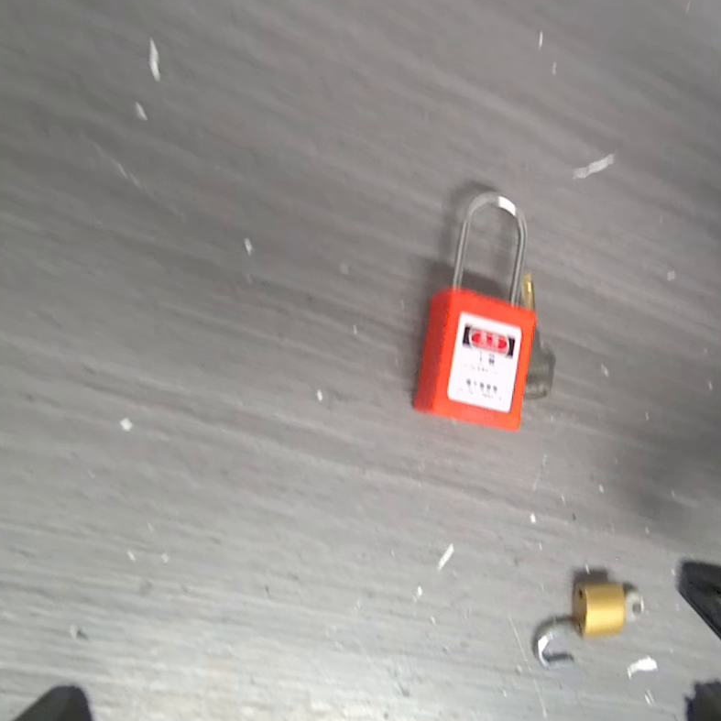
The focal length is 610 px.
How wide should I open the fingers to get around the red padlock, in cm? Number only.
4.2
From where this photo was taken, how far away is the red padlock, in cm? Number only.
23.6
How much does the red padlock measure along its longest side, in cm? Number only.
9.4
